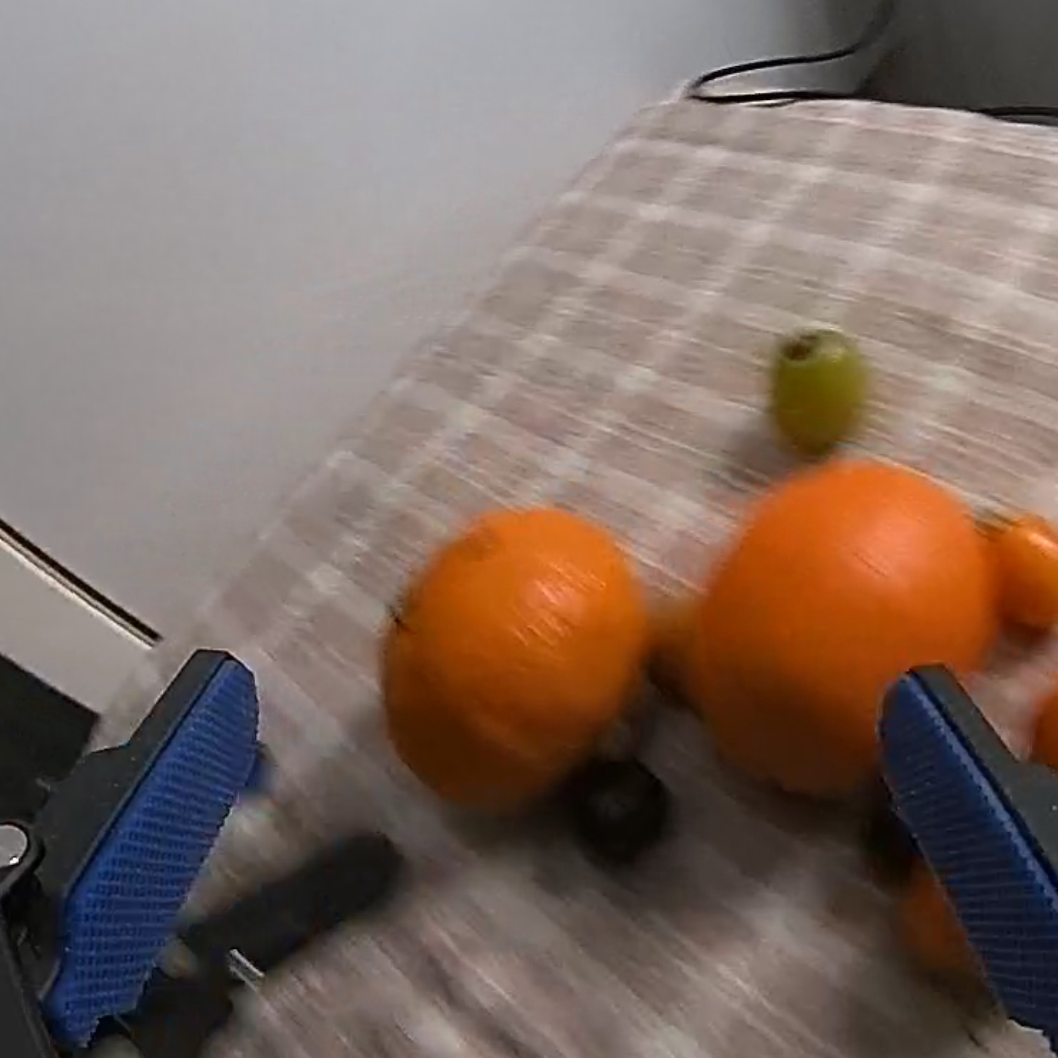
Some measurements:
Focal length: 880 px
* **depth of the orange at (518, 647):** 0.198 m.
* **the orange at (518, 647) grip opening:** 0.078 m.
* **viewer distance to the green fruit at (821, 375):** 0.252 m.
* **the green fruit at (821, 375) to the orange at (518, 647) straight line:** 0.121 m.
